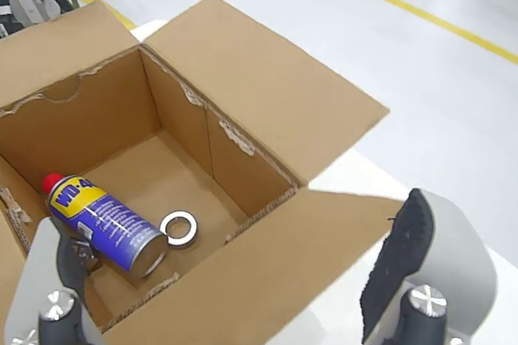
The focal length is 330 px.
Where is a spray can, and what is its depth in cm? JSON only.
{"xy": [111, 227], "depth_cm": 38.7}
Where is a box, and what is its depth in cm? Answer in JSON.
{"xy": [214, 119], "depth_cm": 36.6}
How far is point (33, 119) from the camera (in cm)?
39.9
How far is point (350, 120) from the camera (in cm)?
32.1
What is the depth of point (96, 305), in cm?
37.5
